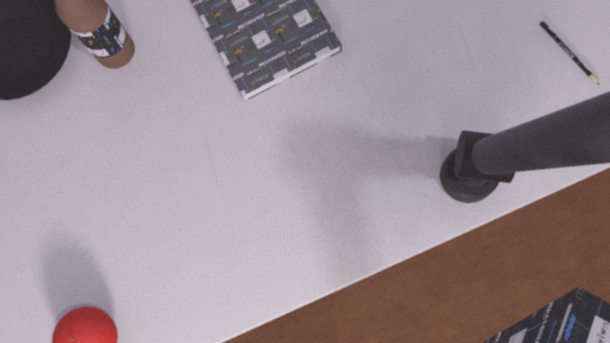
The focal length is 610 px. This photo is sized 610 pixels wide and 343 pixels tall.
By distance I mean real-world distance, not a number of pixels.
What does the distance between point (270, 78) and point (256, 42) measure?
0.059 m

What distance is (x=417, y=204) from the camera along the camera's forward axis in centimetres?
83.2

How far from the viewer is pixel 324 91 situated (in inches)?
34.52

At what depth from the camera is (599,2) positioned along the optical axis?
35.09 inches

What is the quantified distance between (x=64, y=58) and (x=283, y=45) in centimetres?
32.3

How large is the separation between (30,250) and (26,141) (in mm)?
162

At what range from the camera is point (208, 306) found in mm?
810

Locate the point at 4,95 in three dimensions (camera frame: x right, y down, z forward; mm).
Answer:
(-440, -112, 878)

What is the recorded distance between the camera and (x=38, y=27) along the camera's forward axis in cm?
91.7

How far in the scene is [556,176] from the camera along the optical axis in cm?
83.3

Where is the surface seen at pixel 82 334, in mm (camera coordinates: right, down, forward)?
(-272, 199, 737)

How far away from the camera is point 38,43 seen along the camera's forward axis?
2.988 ft

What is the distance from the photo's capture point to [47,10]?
2.997 ft

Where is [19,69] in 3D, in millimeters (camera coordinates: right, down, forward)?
(-428, -153, 902)

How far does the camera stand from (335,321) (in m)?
1.455
